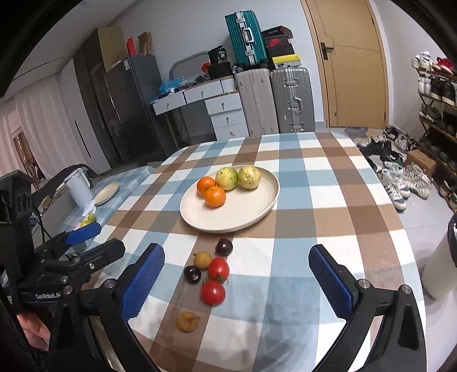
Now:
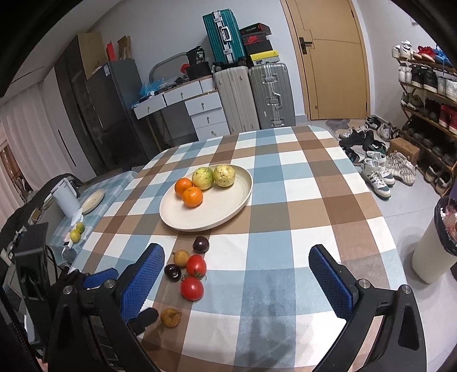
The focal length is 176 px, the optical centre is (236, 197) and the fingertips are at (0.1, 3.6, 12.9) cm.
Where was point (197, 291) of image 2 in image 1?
[218, 295]
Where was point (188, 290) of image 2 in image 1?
[209, 293]
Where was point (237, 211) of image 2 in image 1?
[263, 214]
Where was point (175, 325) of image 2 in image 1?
[192, 329]
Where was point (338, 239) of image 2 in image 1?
[362, 249]
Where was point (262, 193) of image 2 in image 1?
[287, 198]
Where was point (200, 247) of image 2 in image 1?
[223, 250]
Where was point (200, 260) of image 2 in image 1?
[223, 263]
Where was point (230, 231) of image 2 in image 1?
[254, 235]
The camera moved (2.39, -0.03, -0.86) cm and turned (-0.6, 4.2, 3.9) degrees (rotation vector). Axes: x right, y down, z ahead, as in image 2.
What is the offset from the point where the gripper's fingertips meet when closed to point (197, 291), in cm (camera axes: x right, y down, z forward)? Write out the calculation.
In image 1: (218, 295)
Lens distortion: too large to triangulate
Depth by eye ≈ 20.1 cm
Right of the camera ≈ -5.2 cm
Down from the camera ≈ 12.1 cm
Offset = (right, down, depth) − fingertips = (-5.2, 12.1, 20.1) − (0.1, 3.6, 12.9) = (-5.3, 8.5, 7.2) cm
Would closing now pinch that exact spot? no
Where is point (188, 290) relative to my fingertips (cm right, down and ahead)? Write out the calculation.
In image 1: (209, 293)
Lens distortion: too large to triangulate
Depth by eye ≈ 20.0 cm
Right of the camera ≈ -6.2 cm
Down from the camera ≈ 12.0 cm
Offset = (right, down, depth) − fingertips = (-6.2, 12.0, 20.0) − (0.1, 3.6, 12.9) = (-6.3, 8.4, 7.1) cm
Would closing now pinch that exact spot? no
